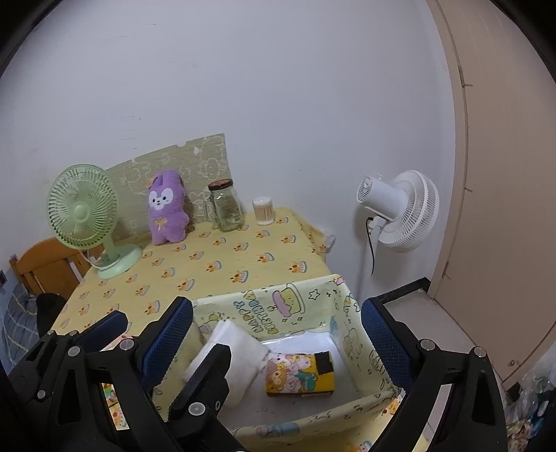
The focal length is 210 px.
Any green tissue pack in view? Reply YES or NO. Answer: NO
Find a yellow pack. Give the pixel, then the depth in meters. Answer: <298, 374>, 0.194 m
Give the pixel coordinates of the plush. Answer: <166, 208>
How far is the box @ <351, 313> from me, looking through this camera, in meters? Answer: 0.194 m
